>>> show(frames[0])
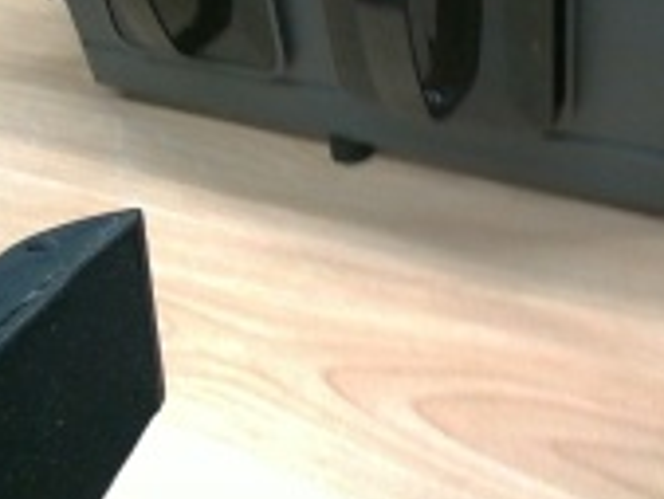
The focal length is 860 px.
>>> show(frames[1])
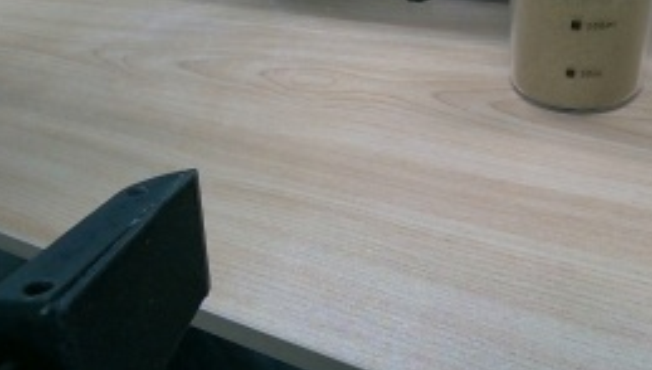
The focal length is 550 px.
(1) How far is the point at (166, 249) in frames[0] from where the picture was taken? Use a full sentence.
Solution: In camera coordinates, the point at (166, 249) in frames[0] has a depth of 28.9 cm.
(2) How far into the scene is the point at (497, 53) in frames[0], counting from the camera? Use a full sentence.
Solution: The depth of the point at (497, 53) in frames[0] is 23.3 cm.
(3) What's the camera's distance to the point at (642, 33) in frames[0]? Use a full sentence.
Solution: The point at (642, 33) in frames[0] sits 21.5 cm from the camera.
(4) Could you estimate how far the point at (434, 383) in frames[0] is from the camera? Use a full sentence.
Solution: From the lens, the point at (434, 383) in frames[0] is about 22.5 cm away.
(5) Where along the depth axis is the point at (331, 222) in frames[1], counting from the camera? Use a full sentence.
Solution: The point at (331, 222) in frames[1] appears at a camera distance of 19.6 cm.
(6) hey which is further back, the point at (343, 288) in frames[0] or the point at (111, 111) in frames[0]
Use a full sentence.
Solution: Of the point at (343, 288) in frames[0] and the point at (111, 111) in frames[0], the camera is farther from the point at (111, 111) in frames[0].
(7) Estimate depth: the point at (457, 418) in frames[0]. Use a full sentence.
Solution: Measured from the camera, the point at (457, 418) in frames[0] is 21.4 cm away.
